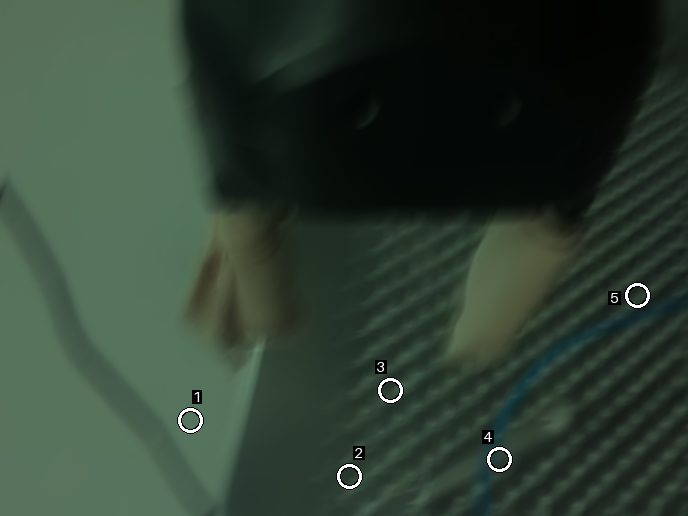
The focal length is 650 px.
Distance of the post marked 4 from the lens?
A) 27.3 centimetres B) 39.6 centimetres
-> A)
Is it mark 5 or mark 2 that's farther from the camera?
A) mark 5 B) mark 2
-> A)
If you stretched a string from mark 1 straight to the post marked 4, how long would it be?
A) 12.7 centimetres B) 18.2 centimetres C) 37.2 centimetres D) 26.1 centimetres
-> B)
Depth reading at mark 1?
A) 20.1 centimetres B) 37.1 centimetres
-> B)
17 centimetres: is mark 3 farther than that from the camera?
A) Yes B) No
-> A)
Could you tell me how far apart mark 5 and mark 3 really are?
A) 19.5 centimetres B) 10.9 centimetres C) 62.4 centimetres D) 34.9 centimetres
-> A)
